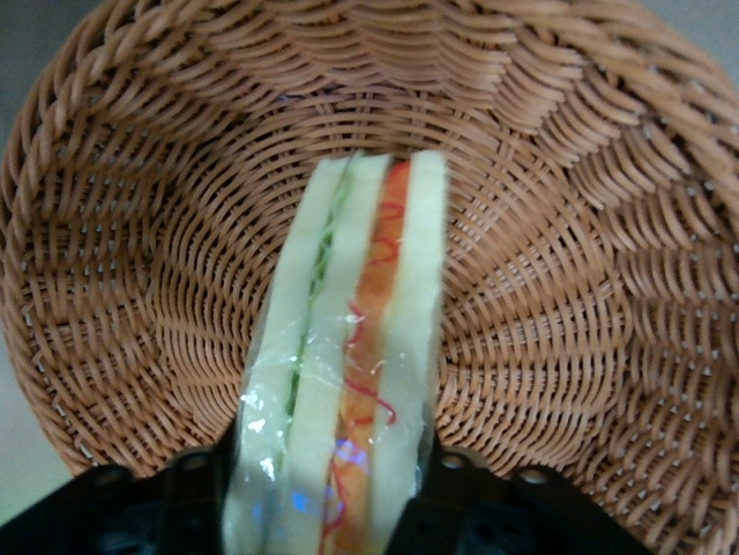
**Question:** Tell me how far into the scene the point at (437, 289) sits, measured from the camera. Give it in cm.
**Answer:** The camera is 13 cm from the point at (437, 289).

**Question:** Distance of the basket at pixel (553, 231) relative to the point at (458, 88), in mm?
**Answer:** The distance is about 61 mm.

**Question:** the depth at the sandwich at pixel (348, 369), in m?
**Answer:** I'd say 0.12 m.

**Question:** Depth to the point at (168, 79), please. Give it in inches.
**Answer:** It's 6 in away.

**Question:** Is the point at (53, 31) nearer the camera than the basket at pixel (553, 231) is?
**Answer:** nope

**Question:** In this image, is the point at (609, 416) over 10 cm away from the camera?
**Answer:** yep

